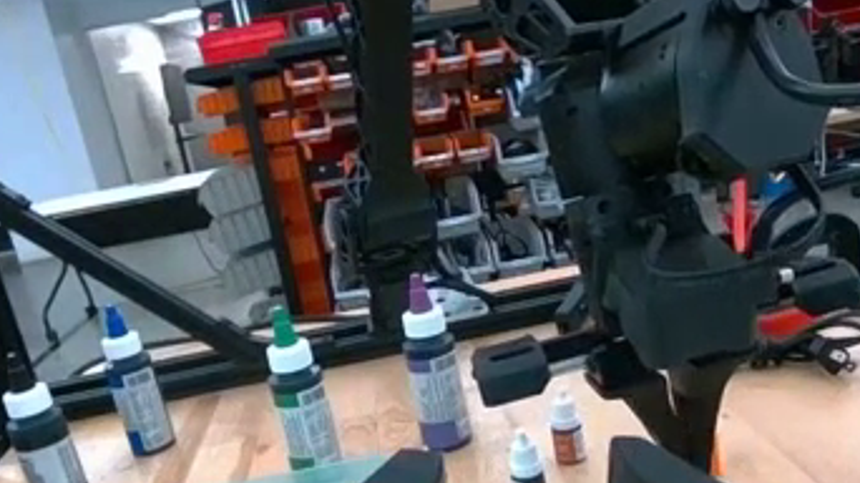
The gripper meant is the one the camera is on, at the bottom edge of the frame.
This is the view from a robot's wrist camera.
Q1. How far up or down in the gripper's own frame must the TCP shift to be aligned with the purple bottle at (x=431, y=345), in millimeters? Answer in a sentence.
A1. The up/down move of the end effector in its own frame that lines it up with the purple bottle at (x=431, y=345) is 143 mm down.

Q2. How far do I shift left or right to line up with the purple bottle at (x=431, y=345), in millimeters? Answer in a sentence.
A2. Taken left-right from the claw, the purple bottle at (x=431, y=345) is located 24 mm to the left.

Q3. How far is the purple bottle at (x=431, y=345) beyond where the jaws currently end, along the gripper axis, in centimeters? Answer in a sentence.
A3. Counting only the direction the gripper points, the purple bottle at (x=431, y=345) is ahead of the jaw tips by 40.1 cm.

